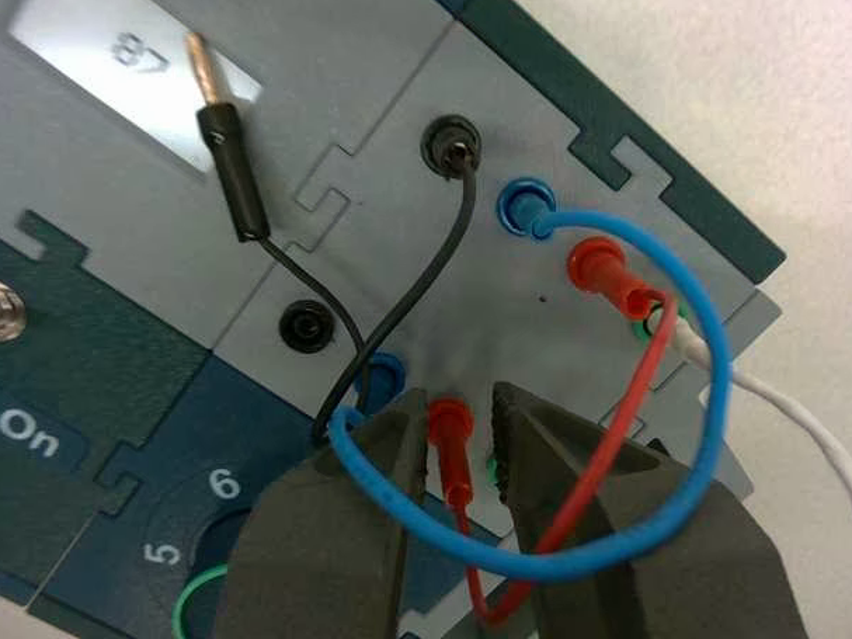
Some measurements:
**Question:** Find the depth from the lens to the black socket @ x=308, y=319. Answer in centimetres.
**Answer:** 15.0 centimetres

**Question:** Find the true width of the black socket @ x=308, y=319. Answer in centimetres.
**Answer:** 1.4 centimetres

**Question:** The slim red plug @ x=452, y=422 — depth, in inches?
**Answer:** 6.1 inches

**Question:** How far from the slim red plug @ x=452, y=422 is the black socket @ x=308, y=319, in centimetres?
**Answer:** 4.6 centimetres

